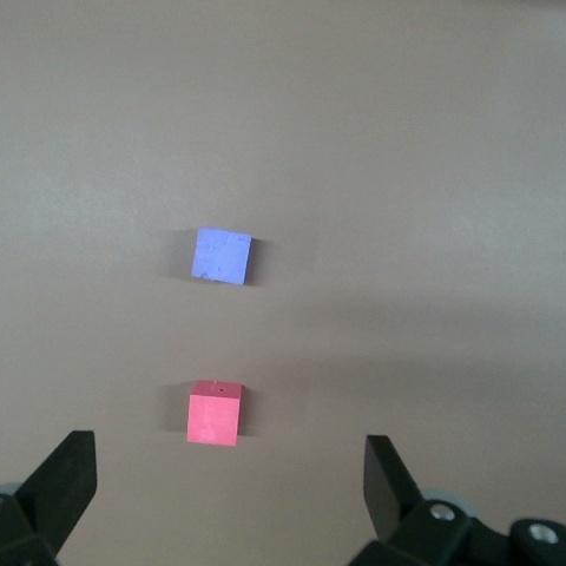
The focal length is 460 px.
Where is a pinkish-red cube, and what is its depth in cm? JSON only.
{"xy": [215, 400], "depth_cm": 54.3}
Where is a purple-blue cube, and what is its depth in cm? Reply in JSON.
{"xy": [221, 260], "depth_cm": 53.0}
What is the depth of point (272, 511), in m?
0.62
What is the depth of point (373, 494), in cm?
14.1
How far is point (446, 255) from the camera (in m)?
0.59
